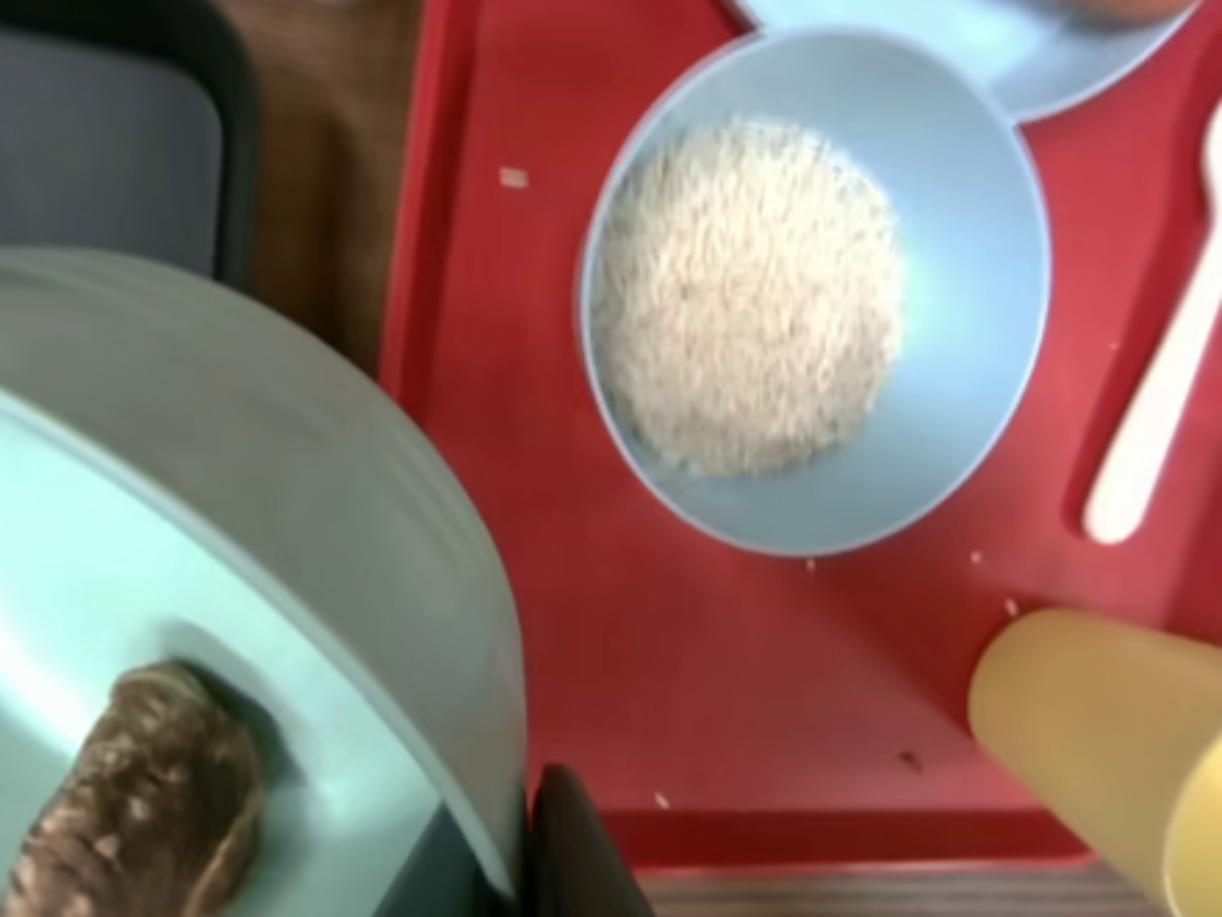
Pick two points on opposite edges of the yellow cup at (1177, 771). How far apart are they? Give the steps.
True size ≈ 6.7 cm
Endpoints: (1144, 891), (1212, 645)
Size in pixels = sqrt((1212 - 1144)^2 + (891 - 645)^2) = 255 px
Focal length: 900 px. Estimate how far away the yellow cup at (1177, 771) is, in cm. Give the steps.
Distance from the camera = focal length * true size / size in pixels = 900 * 6.7 / 255 = 23.6 cm
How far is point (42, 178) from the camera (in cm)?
20.4
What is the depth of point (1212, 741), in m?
0.214
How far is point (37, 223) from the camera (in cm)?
20.6
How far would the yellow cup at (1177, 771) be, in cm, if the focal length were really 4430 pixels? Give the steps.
Distance from the camera = focal length * true size / size in pixels = 4430 * 6.7 / 255 = 116.4 cm
